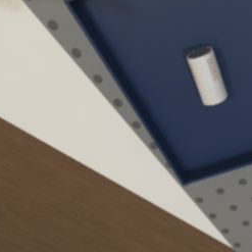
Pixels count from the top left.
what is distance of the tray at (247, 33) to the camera 34.8 centimeters
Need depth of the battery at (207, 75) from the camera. 35.4 centimeters
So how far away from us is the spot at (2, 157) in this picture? 142.2 centimeters
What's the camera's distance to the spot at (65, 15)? 39.9 centimeters
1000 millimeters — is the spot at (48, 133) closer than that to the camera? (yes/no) yes
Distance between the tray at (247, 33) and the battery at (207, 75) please 5.5 centimeters
